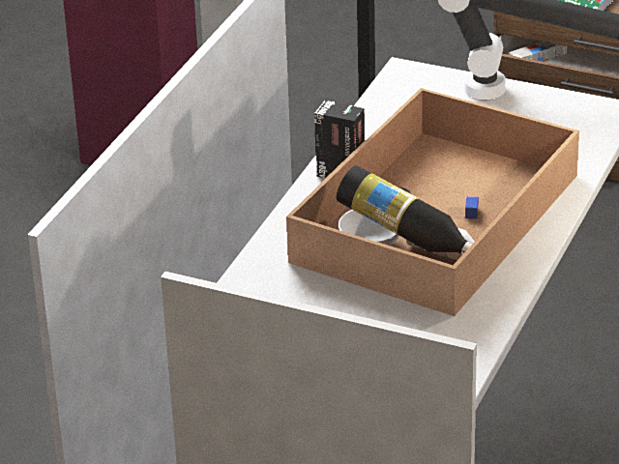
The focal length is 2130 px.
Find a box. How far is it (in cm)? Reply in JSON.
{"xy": [337, 134], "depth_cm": 472.9}
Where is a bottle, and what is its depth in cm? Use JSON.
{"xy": [399, 212], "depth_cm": 444.5}
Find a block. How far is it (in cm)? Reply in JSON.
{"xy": [471, 207], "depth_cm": 463.9}
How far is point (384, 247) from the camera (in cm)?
437.4
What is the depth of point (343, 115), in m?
4.710
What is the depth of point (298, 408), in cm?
428.4
